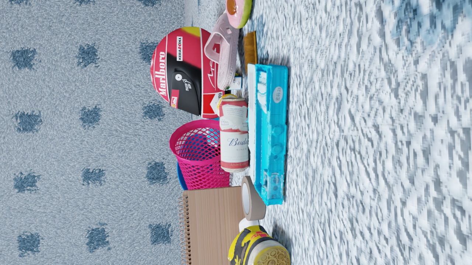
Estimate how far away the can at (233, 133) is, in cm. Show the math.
Edge pixels: (231, 94), (235, 172)
Real size across the view ~ 18.2 cm
Apparent size = sqrt((235 - 231)**2 + (172 - 94)**2) = 78 px
Focal length ~ 340 px
Depth = focal length * real size / apparent size = 340 * 18.2 / 78 = 79.3 cm
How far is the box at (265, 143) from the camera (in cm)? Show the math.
Edge pixels: (267, 64), (267, 205)
Real size across the view ~ 25.5 cm
Apparent size = 205 - 64 = 141 px
Depth = focal length * real size / apparent size = 340 * 25.5 / 141 = 61.5 cm
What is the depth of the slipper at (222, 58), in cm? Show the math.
Edge pixels: (225, 12), (219, 89)
Real size across the view ~ 18.6 cm
Apparent size = sqrt((225 - 219)**2 + (89 - 12)**2) = 77 px
Depth = focal length * real size / apparent size = 340 * 18.6 / 77 = 82.1 cm
